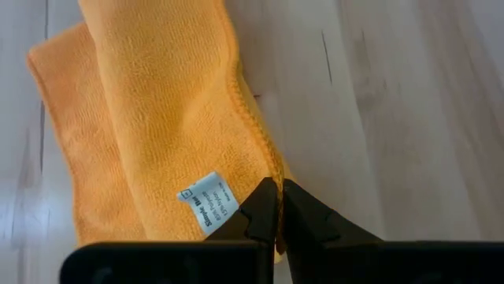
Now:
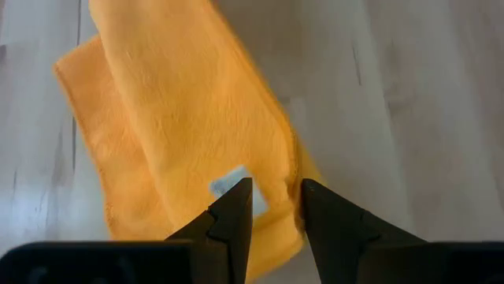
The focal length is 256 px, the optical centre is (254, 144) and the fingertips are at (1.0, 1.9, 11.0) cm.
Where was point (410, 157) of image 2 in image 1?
[382, 154]
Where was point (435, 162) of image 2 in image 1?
[406, 159]
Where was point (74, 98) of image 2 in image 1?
[47, 90]
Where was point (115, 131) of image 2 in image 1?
[88, 127]
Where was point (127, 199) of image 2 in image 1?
[97, 199]
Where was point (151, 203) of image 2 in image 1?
[121, 204]
